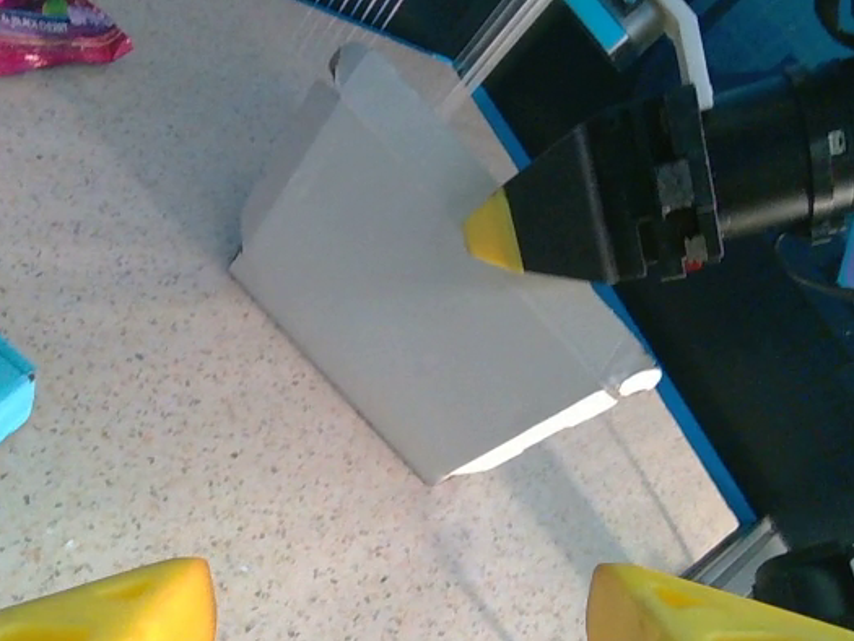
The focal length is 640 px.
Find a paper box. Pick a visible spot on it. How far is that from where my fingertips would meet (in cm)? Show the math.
Where the fingertips would meet: pixel (400, 596), depth ≈ 9.3 cm
Paper box: pixel (409, 300), depth ≈ 34.3 cm
Ahead = object depth − fingertip depth = 34.3 − 9.3 = 25.0 cm
Right of the fingertips ≈ 0.8 cm
Down from the fingertips ≈ -6.8 cm
Total distance = √(ahead² + right² + down²) = √(25.0² + 0.8² + (-6.8)²) = 25.9 cm
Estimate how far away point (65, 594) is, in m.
0.077
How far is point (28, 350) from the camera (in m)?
0.309
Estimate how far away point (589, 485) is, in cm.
53.5
